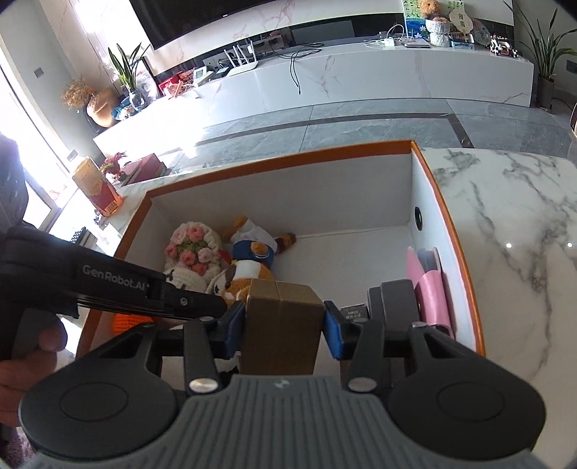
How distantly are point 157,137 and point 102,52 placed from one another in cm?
95.1

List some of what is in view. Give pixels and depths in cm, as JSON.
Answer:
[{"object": "plain brown cardboard box", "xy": [281, 321], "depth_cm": 11.7}]

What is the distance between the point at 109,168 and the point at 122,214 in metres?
0.409

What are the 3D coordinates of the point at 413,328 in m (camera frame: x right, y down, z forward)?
(0.044, 0.029, 0.082)

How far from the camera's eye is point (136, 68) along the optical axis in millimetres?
1472

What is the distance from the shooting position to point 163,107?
1.565 metres

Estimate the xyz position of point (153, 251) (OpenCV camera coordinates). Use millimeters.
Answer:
(-153, 10, 289)

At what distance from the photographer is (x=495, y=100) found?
1038 mm

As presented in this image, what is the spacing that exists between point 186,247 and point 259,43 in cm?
163.1

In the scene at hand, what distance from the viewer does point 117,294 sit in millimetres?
100

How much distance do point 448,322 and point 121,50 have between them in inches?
86.04

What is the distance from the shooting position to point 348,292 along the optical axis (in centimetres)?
26.7

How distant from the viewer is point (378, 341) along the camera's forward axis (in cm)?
7.7

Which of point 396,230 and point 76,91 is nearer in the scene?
point 396,230

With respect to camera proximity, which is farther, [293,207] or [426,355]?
[293,207]

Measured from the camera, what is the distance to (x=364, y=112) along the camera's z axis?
1.246 metres

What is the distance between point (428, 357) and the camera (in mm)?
63

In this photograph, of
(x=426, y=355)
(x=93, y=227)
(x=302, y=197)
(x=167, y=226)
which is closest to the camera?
(x=426, y=355)
